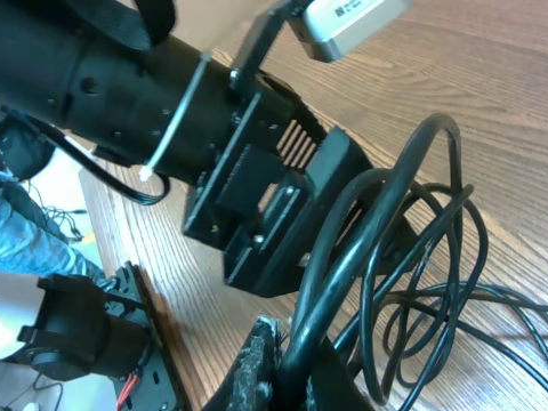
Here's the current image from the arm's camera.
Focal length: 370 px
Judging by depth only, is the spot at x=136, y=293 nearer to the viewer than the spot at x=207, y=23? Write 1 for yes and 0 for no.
1

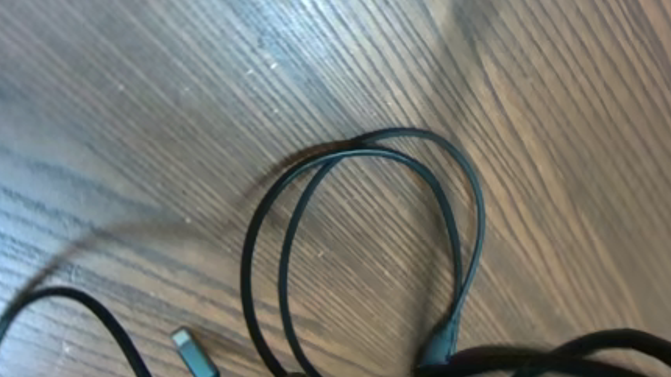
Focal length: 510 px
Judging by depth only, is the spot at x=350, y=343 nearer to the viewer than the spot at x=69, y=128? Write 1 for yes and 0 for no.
0

